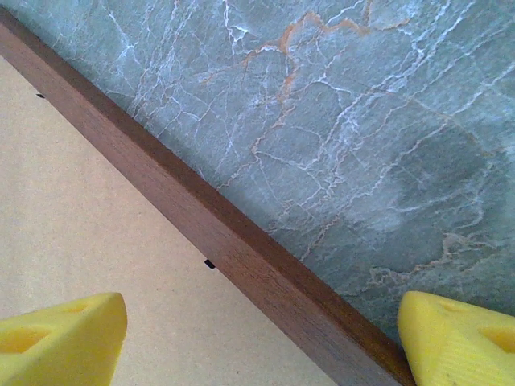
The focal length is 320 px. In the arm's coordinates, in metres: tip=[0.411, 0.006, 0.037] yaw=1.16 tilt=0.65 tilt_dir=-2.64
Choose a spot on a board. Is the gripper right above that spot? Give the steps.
Board: at (201, 217)
Where the gripper would land: (272, 300)
Offset right in the image ~ -0.027 m
Offset up in the image ~ 0.024 m
Image right, in the arm's axes = (cos(yaw), sin(yaw)) = (cos(1.16), sin(1.16)) = (0.399, 0.917)
Image up, in the arm's axes = (-sin(yaw), cos(yaw)) = (-0.917, 0.399)
Move = offset right * image right + offset up * image up = -0.027 * (0.399, 0.917) + 0.024 * (-0.917, 0.399) = (-0.033, -0.015) m
New position = tip + move = (0.411, 0.006) + (-0.033, -0.015) = (0.378, -0.009) m
Distance to move = sqrt((-0.033)**2 + (-0.015)**2) = 0.036 m
Lined up (within 0.02 m)? 0.036 >= 0.02, so no
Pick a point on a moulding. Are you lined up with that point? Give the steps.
Moulding: at (241, 249)
Where the gripper would land: (272, 300)
Offset right in the image ~ -0.011 m
Offset up in the image ~ 0.015 m
Image right, in the arm's axes = (cos(yaw), sin(yaw)) = (cos(1.16), sin(1.16)) = (0.399, 0.917)
Image up, in the arm's axes = (-sin(yaw), cos(yaw)) = (-0.917, 0.399)
Move = offset right * image right + offset up * image up = -0.011 * (0.399, 0.917) + 0.015 * (-0.917, 0.399) = (-0.018, -0.004) m
New position = tip + move = (0.411, 0.006) + (-0.018, -0.004) = (0.393, 0.002) m
Distance to move = sqrt((-0.018)**2 + (-0.004)**2) = 0.018 m
Lined up (within 0.02 m)? 0.018 < 0.02, so yes
